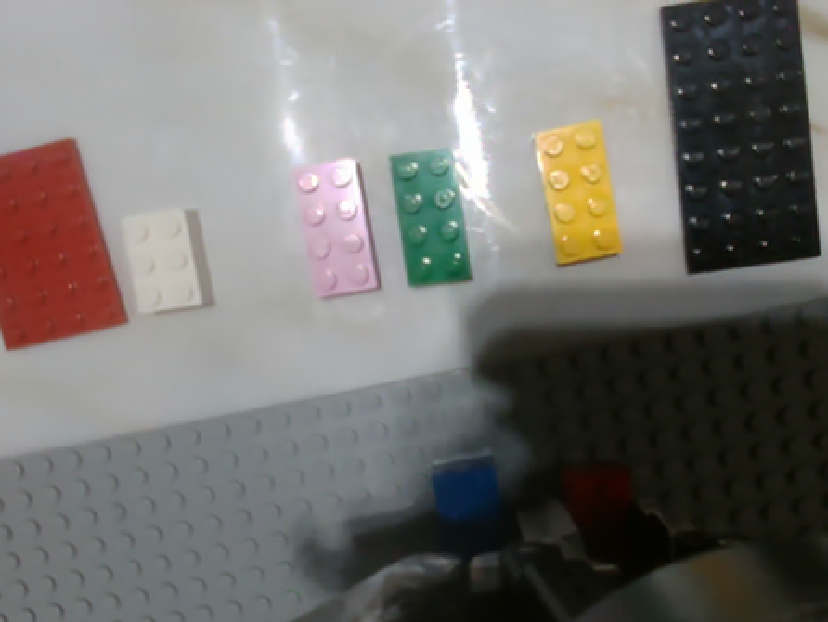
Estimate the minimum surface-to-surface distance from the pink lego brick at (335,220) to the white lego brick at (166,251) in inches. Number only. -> 1
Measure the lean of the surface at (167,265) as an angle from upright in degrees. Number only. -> 86
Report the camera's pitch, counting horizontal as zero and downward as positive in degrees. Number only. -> 83
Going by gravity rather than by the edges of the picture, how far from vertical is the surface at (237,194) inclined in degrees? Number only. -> 90
